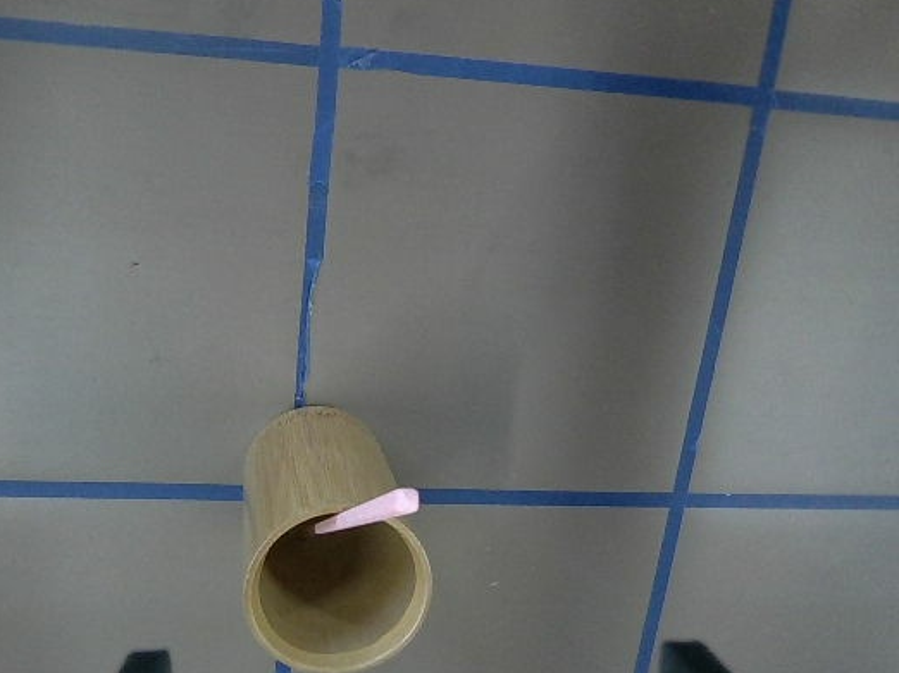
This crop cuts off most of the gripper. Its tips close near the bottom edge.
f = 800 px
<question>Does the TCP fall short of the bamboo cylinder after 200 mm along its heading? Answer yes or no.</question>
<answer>Yes</answer>
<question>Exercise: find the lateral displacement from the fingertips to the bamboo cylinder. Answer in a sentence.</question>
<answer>Laterally, the bamboo cylinder lies away from the gripper tips by 23 mm to the left.</answer>
